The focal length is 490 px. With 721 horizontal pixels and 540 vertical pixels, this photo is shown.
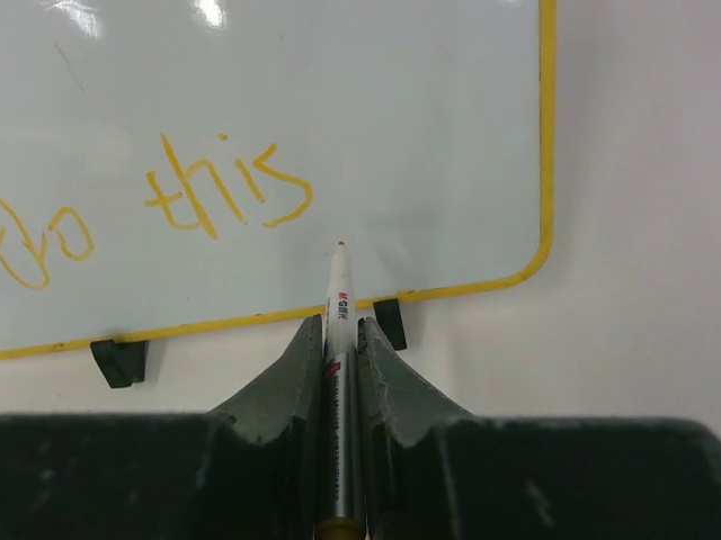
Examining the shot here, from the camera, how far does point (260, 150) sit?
0.222m

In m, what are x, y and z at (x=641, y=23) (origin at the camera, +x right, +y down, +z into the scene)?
(0.201, -0.177, 0.352)

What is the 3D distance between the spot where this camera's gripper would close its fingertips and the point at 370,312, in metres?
0.123

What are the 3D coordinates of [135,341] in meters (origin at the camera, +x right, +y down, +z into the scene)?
(-0.131, 0.042, 0.279)

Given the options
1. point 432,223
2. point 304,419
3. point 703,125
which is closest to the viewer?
point 304,419

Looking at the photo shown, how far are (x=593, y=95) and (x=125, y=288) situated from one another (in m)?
0.321

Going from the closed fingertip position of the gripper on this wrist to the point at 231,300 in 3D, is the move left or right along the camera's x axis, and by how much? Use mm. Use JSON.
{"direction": "left", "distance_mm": 65}

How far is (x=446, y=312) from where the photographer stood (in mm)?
283

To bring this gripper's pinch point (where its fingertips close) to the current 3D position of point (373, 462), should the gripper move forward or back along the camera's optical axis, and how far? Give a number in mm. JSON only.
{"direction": "back", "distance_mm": 71}

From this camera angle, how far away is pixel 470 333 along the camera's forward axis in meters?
0.277

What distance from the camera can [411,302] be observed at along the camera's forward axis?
0.871 ft

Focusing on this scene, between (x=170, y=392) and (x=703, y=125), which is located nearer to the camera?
(x=170, y=392)

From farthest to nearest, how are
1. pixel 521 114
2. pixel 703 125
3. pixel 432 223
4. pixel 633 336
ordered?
pixel 703 125 > pixel 633 336 > pixel 432 223 > pixel 521 114

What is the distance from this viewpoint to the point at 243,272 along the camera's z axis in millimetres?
258

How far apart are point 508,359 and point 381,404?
8.03 inches

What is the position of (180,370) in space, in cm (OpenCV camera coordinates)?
(-10.7, 6.0, 28.6)

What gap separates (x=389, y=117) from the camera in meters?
0.209

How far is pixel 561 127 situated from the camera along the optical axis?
0.324 m

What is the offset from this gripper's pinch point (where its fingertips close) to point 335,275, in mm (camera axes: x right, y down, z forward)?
(-3, -16, 18)

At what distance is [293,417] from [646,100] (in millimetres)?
348

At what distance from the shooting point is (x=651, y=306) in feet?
0.895

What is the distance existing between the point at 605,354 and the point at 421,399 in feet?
0.717

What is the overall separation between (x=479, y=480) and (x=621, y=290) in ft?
0.924

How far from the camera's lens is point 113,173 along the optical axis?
0.234 metres

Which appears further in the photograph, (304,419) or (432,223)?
(432,223)

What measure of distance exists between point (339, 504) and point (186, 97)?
0.622 feet

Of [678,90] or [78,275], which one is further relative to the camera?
[678,90]
